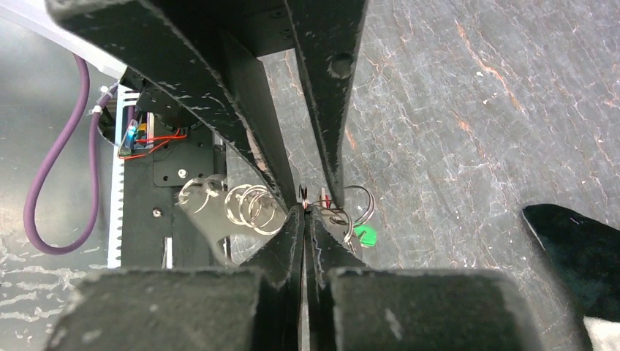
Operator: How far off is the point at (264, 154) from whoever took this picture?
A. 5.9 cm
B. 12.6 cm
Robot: B
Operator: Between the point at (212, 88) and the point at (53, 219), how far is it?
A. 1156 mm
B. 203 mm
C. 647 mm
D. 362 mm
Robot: D
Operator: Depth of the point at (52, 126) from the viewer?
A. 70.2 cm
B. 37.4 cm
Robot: B
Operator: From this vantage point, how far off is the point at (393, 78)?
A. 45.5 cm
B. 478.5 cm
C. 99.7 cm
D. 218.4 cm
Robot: A
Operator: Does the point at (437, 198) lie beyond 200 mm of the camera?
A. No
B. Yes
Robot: B
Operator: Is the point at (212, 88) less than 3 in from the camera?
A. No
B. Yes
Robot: A
